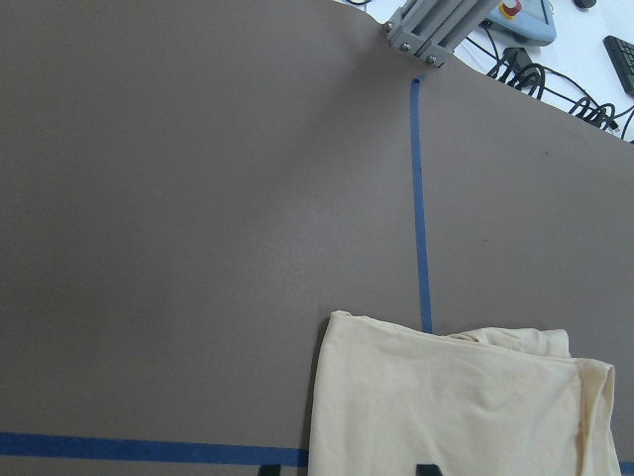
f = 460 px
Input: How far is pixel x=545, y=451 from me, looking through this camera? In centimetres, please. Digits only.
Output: 35.4
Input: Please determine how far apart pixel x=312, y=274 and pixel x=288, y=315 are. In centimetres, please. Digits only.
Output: 3.7
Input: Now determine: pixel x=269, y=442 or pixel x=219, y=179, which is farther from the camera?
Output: pixel x=219, y=179
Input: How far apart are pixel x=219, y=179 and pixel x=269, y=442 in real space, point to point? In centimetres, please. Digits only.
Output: 17.5
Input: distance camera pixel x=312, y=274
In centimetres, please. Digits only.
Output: 32.9
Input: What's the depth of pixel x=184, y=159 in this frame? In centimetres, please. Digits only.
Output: 31.8
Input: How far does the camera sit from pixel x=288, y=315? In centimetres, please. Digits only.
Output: 30.9
